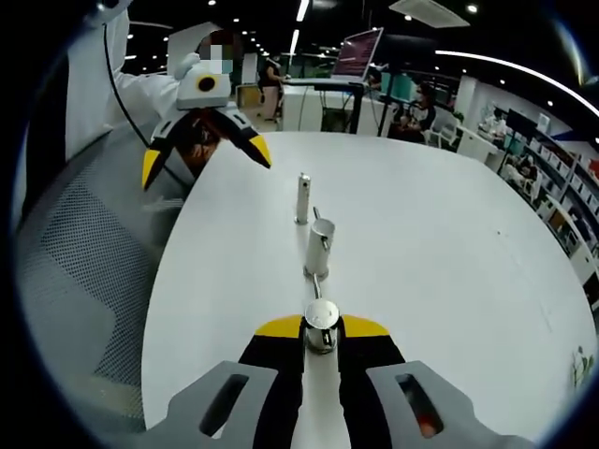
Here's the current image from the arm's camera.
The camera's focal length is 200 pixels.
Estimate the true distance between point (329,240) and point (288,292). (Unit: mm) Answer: Roughly 68 mm.
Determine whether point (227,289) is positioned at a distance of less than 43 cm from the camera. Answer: Yes.
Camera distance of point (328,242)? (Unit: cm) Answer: Roughly 15.5 cm.
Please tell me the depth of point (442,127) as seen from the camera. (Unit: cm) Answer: Roughly 189.4 cm.
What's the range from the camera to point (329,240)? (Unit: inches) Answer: Roughly 6.1 in.
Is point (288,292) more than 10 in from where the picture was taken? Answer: No.
